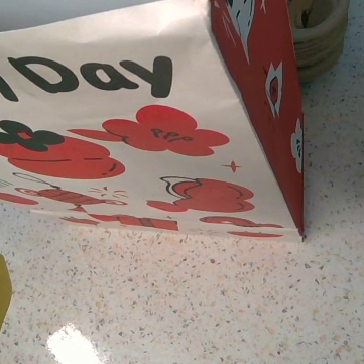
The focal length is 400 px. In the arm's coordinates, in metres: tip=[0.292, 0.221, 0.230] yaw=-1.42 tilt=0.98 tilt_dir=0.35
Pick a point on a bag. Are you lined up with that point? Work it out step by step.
Bag: at (67, 82)
Going straight down, the gripper lands at: (281, 314)
Offset right in the picture ≈ -0.027 m
Offset up in the picture ≈ 0.045 m
Picture right, in the arm's axes = (cos(yaw), sin(yaw)) = (cos(-1.42), sin(-1.42)) = (0.150, -0.989)
Picture up, in the arm's axes = (-sin(yaw), cos(yaw)) = (0.989, 0.150)
Move = offset right · picture right + offset up · picture up = -0.027 · (0.150, -0.989) + 0.045 · (0.989, 0.150) = (0.040, 0.033) m
Goal = tip + move = (0.292, 0.221) + (0.040, 0.033) = (0.332, 0.254) m
Distance to move = √(0.040² + 0.033²) = 0.052 m
Lined up (within 0.02 m)? 0.052 ≥ 0.02, so no
